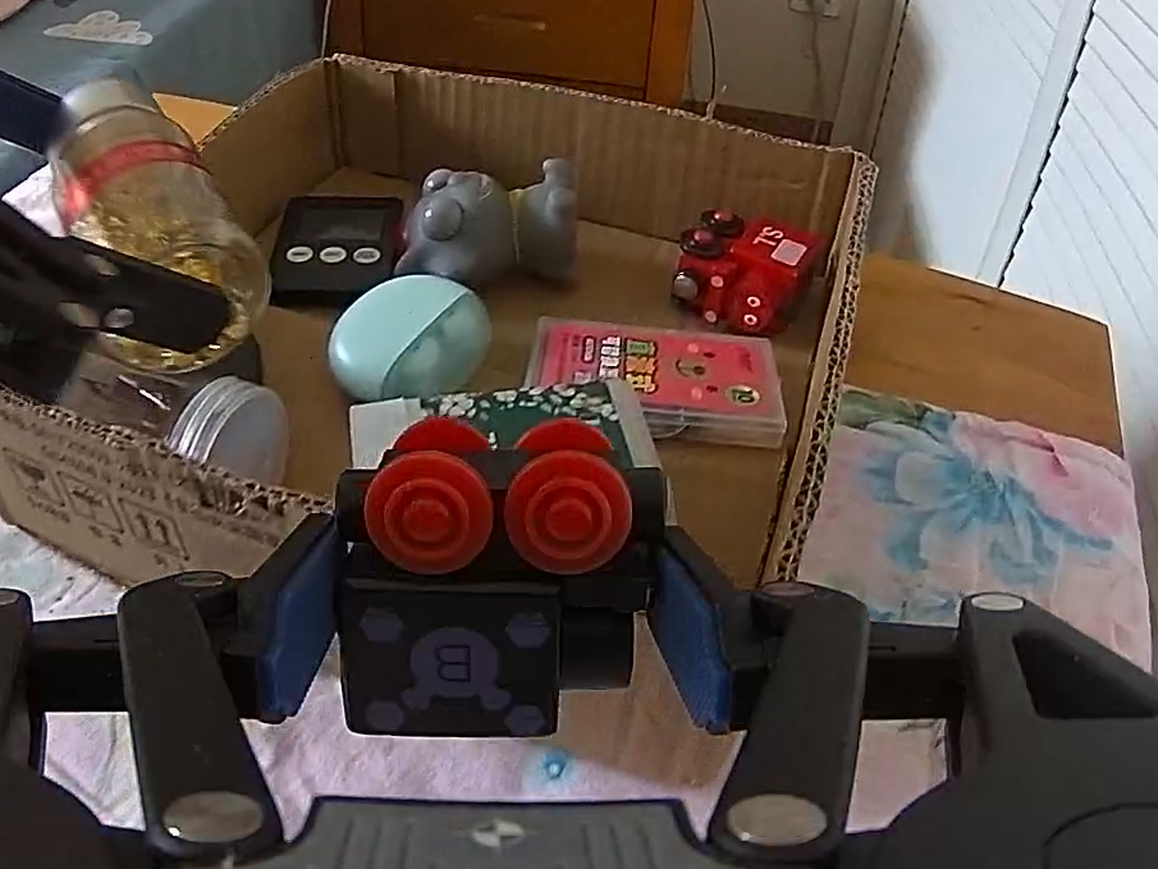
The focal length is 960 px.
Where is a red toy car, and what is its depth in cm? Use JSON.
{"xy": [746, 278], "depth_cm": 35.4}
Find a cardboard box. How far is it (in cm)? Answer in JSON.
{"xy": [334, 127], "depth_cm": 44.4}
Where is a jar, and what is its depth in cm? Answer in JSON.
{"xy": [134, 191], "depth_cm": 22.6}
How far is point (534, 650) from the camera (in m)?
0.123
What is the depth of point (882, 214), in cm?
135.2
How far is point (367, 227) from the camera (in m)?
0.399
